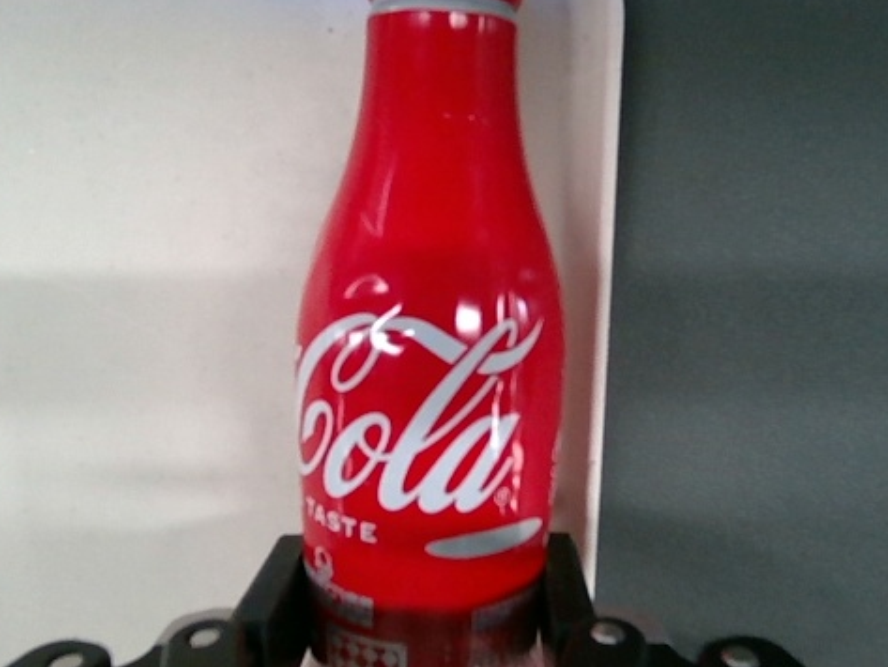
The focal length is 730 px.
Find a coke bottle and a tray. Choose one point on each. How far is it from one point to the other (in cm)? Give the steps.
Coke bottle: pixel (428, 322), depth ≈ 11.4 cm
Tray: pixel (107, 59), depth ≈ 16.6 cm
Offset across the image ≈ 9.8 cm
Depth offset = 16.6 − 11.4 = 5.2 cm
Straight-line distance = √(offset across the image² + depth offset²) = √(9.8² + 5.2²) = 11.1 cm
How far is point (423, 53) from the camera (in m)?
0.118
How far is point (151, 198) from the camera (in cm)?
17.1
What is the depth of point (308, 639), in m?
0.141
